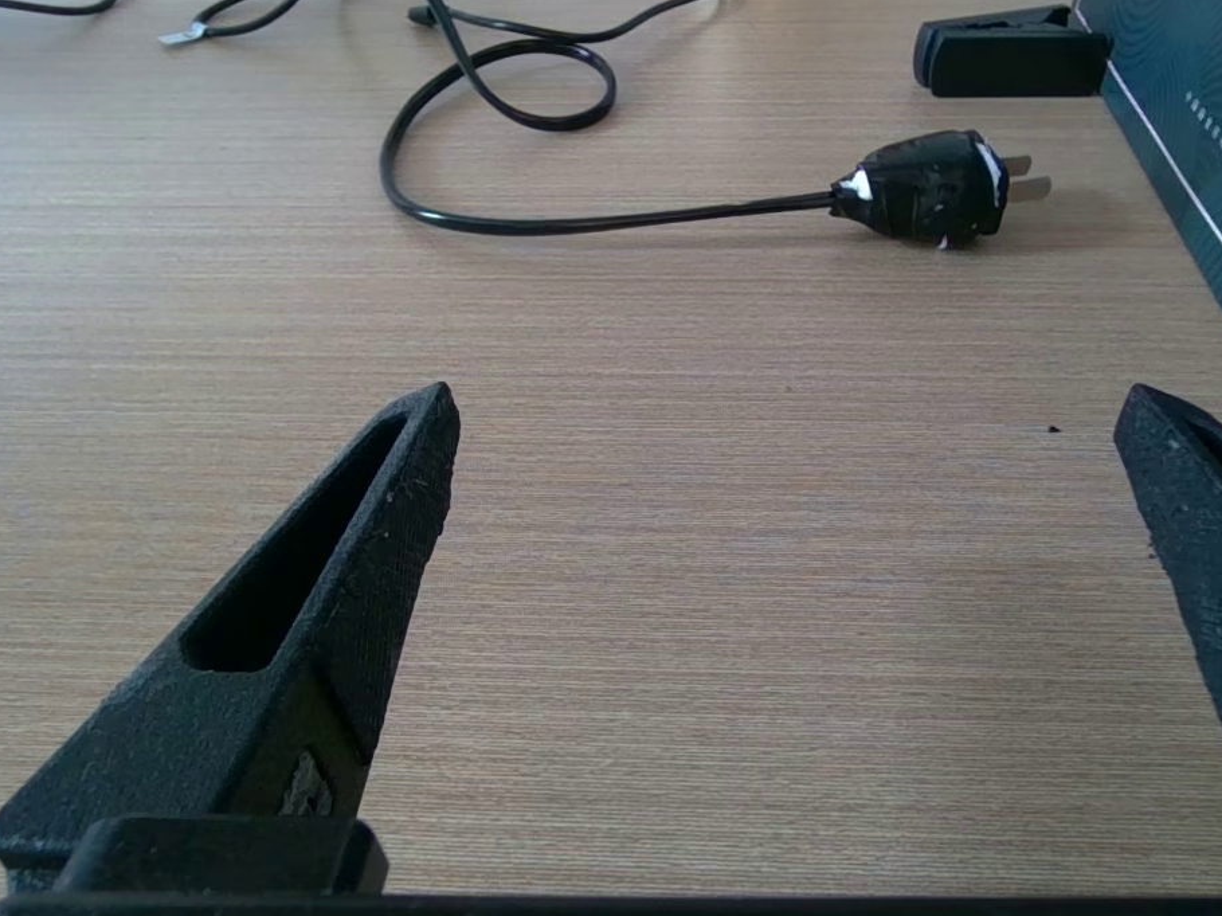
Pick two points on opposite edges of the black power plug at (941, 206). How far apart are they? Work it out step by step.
Actual span ≈ 2.9 cm
Edge pixels: (930, 135), (948, 246)
Span in pixels = sqrt((948 - 930)^2 + (246 - 135)^2) = 112 px
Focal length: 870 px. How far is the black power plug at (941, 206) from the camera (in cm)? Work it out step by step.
Distance from the camera = focal length * actual span / span in pixels = 870 * 2.9 / 112 = 22.5 cm
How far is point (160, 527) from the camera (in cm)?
17.2
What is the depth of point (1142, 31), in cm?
26.4
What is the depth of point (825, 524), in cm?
16.9
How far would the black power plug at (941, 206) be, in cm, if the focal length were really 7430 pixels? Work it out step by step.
Distance from the camera = focal length * actual span / span in pixels = 7430 * 2.9 / 112 = 192.4 cm
